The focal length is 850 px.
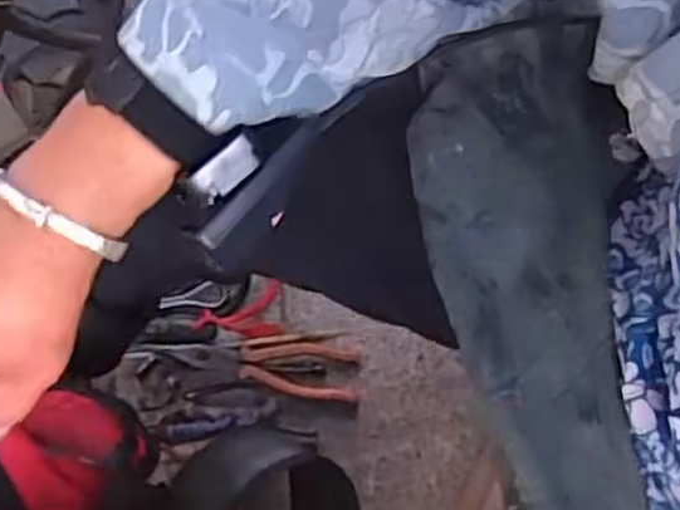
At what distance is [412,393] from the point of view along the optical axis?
0.79m

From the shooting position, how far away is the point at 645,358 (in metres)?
0.32

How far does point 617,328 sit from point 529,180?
8.5cm

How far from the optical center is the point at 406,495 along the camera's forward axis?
2.497ft

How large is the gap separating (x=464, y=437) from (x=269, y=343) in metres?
0.20

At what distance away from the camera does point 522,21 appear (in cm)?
39.8

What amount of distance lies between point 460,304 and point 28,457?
0.900 feet

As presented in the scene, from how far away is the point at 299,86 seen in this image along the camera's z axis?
1.143 ft

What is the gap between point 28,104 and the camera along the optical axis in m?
0.87

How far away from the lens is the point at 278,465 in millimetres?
664

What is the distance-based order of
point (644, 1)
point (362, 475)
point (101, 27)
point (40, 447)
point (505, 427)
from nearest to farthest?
point (644, 1) < point (505, 427) < point (40, 447) < point (362, 475) < point (101, 27)

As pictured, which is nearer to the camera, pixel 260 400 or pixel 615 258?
pixel 615 258

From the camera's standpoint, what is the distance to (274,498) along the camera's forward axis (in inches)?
28.60

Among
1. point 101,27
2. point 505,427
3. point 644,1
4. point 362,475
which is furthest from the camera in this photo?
point 101,27

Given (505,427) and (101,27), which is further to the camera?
(101,27)

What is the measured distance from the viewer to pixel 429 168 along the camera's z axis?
0.40m

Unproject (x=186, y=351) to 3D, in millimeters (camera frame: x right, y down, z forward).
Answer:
(-138, 87, 777)

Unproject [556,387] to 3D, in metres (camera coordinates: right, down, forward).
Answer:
(0.093, 0.057, 0.367)

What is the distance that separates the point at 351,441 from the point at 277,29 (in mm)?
518

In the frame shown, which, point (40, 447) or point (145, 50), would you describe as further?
point (40, 447)

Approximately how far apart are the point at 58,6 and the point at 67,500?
572mm

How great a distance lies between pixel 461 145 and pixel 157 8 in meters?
0.15

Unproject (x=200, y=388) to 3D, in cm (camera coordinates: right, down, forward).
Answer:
(-12.6, 12.1, 78.0)
